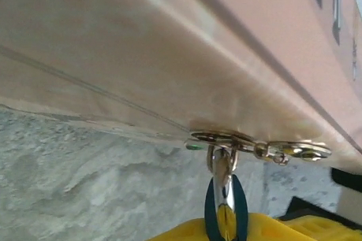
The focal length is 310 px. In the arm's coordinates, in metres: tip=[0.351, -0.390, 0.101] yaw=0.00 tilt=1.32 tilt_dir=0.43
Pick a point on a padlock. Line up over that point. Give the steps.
Padlock: pixel (225, 205)
Spot straight below the gripper: (20, 210)
Offset right in the image ≈ -0.013 m (measured parallel to the ground, though from here the point appears right of the landing spot)
Offset up in the image ≈ 0.013 m
Image right, in the arm's axes = (cos(yaw), sin(yaw)) = (cos(0.00), sin(0.00)) = (1.000, 0.000)
Image up, in the arm's axes = (-sin(yaw), cos(yaw)) = (0.000, 1.000)
Move = offset right × image right + offset up × image up = -0.013 × (1.000, 0.000) + 0.013 × (0.000, 1.000) = (-0.013, 0.013) m
Target = tip + move = (0.351, -0.390) + (-0.013, 0.013) = (0.338, -0.377) m
Length of the move = √((-0.013)² + 0.013²) = 0.018 m
Lined up before the move (within 0.02 m)? 0.018 < 0.02, so yes
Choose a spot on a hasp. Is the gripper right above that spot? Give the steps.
Hasp: pixel (234, 142)
Spot straight below the gripper: (20, 210)
Offset right in the image ≈ -0.005 m (measured parallel to the ground, though from here the point appears right of the landing spot)
Offset up in the image ≈ 0.028 m
Image right, in the arm's axes = (cos(yaw), sin(yaw)) = (cos(0.00), sin(0.00)) = (1.000, 0.000)
Image up, in the arm's axes = (-sin(yaw), cos(yaw)) = (0.000, 1.000)
Move = offset right × image right + offset up × image up = -0.005 × (1.000, 0.000) + 0.028 × (0.000, 1.000) = (-0.005, 0.028) m
Target = tip + move = (0.351, -0.390) + (-0.005, 0.028) = (0.346, -0.362) m
Length of the move = √((-0.005)² + 0.028²) = 0.028 m
Lined up (within 0.02 m)? 0.028 ≥ 0.02, so no
